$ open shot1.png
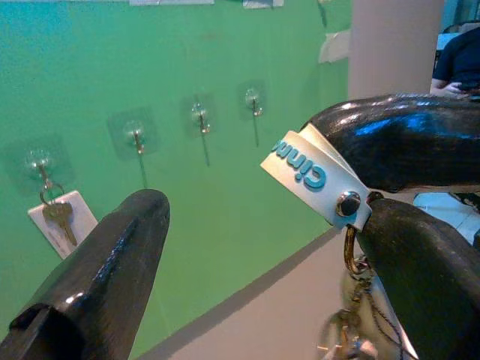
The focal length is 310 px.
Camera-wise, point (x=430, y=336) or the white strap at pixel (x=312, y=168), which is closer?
point (x=430, y=336)

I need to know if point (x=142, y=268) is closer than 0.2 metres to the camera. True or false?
true

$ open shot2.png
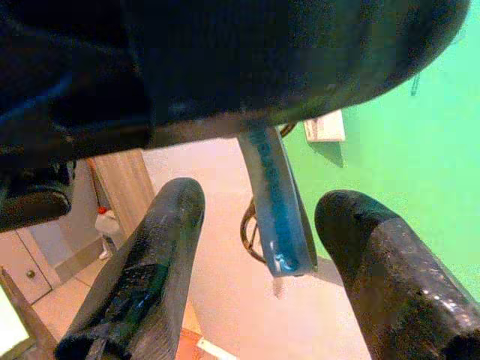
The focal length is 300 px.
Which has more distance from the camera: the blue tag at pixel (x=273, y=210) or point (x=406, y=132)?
point (x=406, y=132)

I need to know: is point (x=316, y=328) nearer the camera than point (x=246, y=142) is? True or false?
false

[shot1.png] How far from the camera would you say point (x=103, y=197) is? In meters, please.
0.338 metres

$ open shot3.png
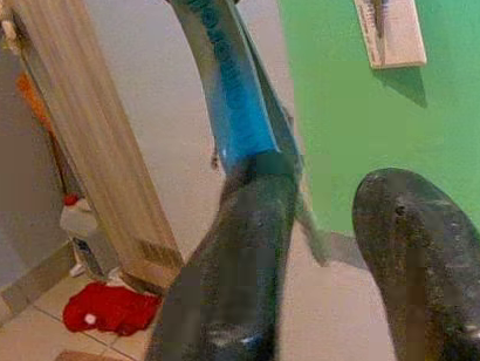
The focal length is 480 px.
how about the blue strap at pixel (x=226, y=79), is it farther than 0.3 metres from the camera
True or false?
false

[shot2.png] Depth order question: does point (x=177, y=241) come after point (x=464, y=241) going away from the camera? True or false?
false

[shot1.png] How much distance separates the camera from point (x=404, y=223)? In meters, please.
0.080 metres

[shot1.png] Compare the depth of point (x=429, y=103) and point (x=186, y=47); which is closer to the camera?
point (x=429, y=103)

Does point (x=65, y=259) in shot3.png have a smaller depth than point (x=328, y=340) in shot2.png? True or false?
false

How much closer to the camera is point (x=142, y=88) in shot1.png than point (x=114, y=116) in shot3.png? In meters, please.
0.568 metres

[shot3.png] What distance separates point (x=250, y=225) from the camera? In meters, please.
0.073 metres

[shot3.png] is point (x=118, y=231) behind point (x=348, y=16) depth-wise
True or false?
true

